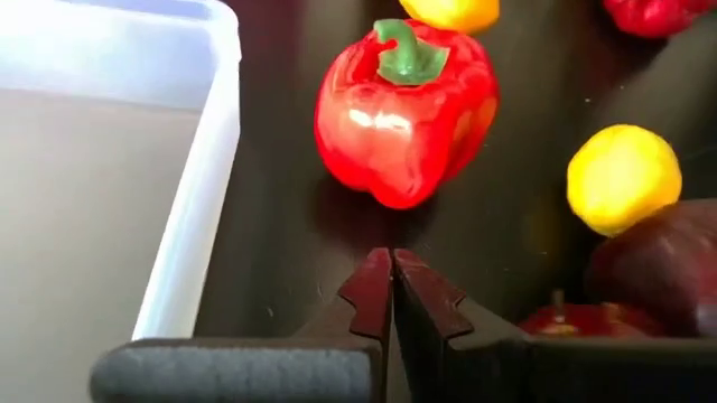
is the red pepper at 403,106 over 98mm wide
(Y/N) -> N.
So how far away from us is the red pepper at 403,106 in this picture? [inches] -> The depth is 5.3in.
